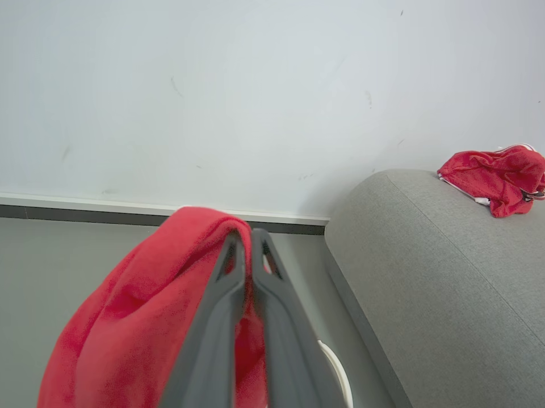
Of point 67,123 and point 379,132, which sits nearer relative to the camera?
point 67,123

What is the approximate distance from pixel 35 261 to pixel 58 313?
0.134 metres

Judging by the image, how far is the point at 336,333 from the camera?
0.635 m

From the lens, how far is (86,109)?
0.470m

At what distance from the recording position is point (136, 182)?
600mm

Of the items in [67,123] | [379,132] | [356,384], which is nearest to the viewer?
[67,123]

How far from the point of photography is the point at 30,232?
545mm

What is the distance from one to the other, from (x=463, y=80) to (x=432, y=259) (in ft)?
1.535

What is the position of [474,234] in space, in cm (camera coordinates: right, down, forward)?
(32.1, 4.8, 48.3)

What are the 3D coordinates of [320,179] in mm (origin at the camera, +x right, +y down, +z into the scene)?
(123, -64, 764)

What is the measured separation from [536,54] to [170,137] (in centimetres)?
88.0

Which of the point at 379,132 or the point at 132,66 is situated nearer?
the point at 132,66

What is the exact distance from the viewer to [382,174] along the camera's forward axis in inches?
24.50

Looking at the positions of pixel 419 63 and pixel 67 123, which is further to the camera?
pixel 419 63

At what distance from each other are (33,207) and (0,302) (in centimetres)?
21.5

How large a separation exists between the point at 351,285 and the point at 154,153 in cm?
50.3

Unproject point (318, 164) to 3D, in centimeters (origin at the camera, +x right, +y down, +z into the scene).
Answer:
(11.2, -10.0, 72.5)

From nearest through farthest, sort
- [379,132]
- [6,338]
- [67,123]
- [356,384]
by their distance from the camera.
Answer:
[6,338] < [67,123] < [356,384] < [379,132]

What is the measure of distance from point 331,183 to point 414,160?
0.797 feet

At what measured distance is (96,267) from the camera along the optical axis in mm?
545

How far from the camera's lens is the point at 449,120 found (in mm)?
755

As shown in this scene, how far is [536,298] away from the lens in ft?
1.314

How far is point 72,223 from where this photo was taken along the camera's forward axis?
0.602 metres
